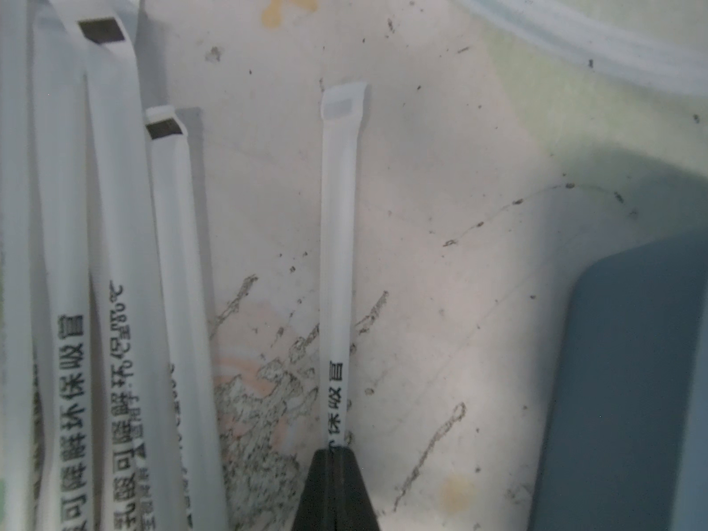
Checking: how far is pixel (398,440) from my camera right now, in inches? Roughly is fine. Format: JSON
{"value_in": 4}

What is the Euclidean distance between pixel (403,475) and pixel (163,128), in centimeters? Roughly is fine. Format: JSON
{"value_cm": 13}

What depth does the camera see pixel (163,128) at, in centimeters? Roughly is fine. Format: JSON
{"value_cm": 9}

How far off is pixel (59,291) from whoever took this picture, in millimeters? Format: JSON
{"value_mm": 81}

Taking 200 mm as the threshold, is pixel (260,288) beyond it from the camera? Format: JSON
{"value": false}

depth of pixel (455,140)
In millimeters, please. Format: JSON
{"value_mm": 111}

